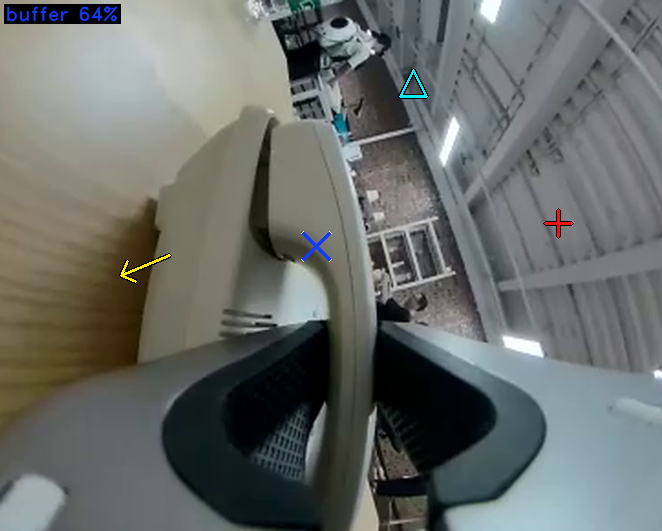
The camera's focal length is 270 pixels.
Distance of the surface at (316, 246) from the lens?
10 centimetres

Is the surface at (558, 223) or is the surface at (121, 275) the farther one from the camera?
the surface at (558, 223)

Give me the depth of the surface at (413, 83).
435 centimetres

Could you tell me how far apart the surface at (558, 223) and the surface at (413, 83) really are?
368 centimetres

